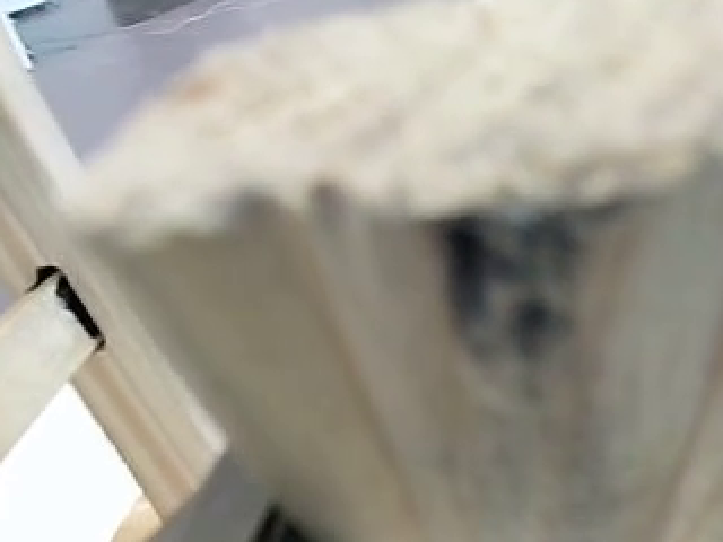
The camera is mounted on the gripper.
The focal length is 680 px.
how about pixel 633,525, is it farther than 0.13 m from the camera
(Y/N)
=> N
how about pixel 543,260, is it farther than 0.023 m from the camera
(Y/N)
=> Y
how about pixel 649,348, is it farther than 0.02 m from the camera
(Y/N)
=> Y
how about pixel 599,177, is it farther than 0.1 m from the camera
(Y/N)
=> N
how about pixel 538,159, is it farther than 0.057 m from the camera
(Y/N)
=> N
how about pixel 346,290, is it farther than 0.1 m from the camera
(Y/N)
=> N
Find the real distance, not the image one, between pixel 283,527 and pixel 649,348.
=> about 0.036 m
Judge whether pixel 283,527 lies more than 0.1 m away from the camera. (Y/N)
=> N
